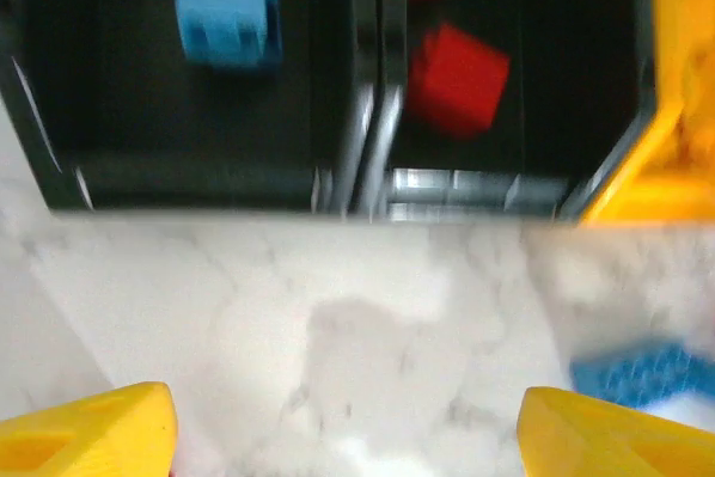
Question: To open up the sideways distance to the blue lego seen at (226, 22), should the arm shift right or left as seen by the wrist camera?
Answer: Right.

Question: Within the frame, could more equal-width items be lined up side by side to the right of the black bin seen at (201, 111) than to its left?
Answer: Yes.

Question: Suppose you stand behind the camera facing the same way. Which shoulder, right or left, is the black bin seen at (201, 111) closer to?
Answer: Left.

